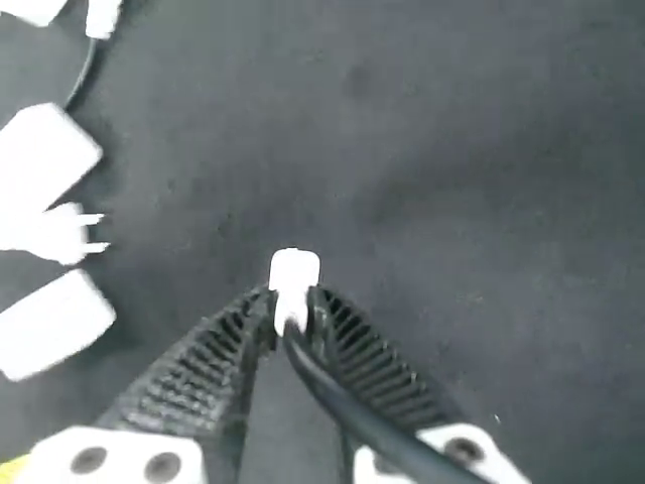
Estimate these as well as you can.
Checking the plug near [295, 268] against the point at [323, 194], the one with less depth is the plug near [295, 268].
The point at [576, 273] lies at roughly 18.6 cm from the camera.
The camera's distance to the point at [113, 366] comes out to 21.4 cm.
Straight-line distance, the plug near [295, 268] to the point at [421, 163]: 8.1 cm.
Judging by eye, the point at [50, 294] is 20.6 cm from the camera.
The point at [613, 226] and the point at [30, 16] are 24.6 cm apart.
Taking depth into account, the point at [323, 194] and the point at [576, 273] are 10.8 cm apart.
